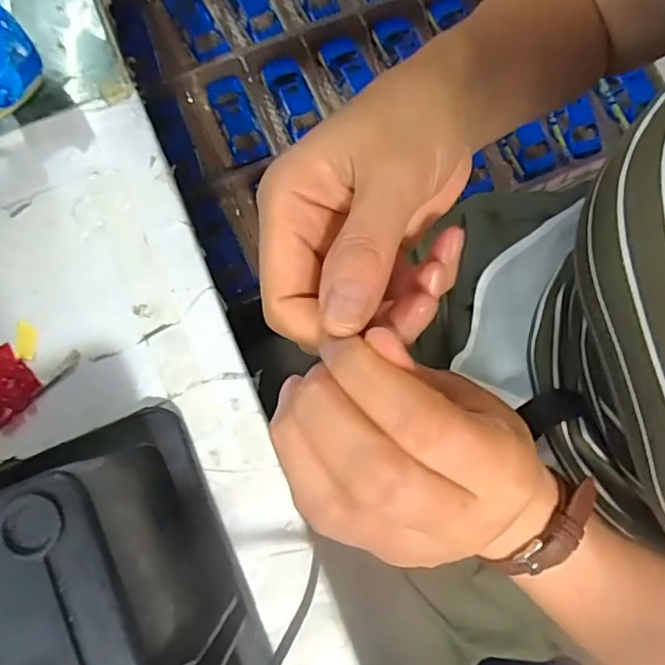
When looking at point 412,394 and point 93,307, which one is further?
point 93,307

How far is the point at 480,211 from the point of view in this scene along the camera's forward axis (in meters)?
0.466

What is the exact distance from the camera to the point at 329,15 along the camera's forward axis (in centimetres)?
72.5

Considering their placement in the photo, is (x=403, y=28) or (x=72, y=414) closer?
(x=72, y=414)

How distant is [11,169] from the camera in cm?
29.4

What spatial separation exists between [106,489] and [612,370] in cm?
22.6

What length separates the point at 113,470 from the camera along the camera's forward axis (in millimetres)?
214

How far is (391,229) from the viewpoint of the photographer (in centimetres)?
16.5

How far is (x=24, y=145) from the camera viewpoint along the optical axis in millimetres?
297

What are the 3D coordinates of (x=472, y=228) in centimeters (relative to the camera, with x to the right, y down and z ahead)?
(11.7, -8.7, 46.1)

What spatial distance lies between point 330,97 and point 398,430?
67.2 centimetres

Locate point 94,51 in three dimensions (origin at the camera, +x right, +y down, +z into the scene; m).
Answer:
(-0.134, -0.158, 0.308)

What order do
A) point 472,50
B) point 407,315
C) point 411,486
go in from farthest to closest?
point 472,50
point 407,315
point 411,486

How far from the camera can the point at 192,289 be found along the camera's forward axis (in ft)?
0.928

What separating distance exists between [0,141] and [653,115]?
0.325 meters

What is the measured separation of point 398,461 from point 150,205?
21.4 cm

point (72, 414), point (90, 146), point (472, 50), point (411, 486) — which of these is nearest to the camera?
point (411, 486)

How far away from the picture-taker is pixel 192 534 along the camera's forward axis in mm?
250

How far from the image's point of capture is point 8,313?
0.916 feet

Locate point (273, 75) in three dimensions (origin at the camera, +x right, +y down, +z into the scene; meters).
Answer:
(-0.078, -0.337, 0.719)

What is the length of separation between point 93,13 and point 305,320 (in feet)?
0.843

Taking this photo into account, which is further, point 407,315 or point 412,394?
point 407,315

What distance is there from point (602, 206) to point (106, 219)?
0.805 ft
